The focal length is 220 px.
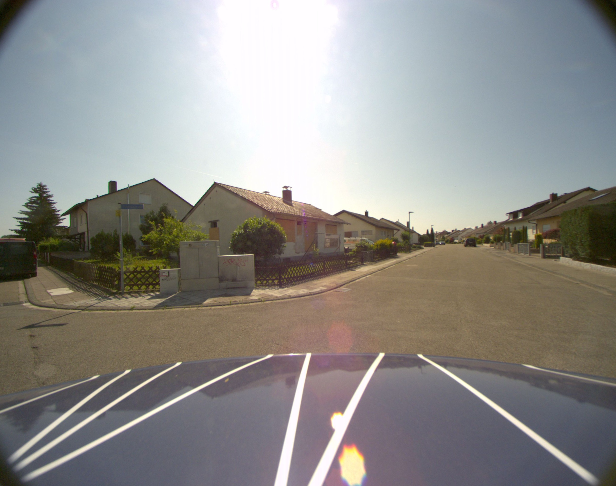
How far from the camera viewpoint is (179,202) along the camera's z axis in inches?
1198

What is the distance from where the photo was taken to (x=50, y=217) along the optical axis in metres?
41.4

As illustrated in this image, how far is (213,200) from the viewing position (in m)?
16.3

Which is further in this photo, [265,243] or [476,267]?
[476,267]

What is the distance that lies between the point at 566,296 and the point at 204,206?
19498 millimetres

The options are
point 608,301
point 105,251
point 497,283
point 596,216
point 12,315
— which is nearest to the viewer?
point 12,315

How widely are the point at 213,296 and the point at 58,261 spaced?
712 inches

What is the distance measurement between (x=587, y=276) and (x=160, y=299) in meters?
16.4

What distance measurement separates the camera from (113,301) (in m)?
6.40

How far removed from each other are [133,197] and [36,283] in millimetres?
19704

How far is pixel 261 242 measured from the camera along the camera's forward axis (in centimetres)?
1026

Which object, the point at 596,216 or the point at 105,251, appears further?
the point at 105,251

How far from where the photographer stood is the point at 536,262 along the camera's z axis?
47.7ft

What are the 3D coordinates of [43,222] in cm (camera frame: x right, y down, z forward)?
(-4974, -436, 4048)

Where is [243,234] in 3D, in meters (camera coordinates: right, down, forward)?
(-3.10, -0.52, 10.28)

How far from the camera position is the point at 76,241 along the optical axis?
26021 mm

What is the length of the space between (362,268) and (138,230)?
27891 mm

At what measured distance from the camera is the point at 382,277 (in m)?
10.1

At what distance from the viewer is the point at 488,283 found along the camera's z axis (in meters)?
8.29

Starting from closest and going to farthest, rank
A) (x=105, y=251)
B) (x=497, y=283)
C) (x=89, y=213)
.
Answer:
1. (x=497, y=283)
2. (x=105, y=251)
3. (x=89, y=213)

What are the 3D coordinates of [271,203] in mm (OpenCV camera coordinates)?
(-3033, -3408, 17367)

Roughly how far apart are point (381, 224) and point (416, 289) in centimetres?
2975

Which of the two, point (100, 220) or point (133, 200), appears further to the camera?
point (133, 200)
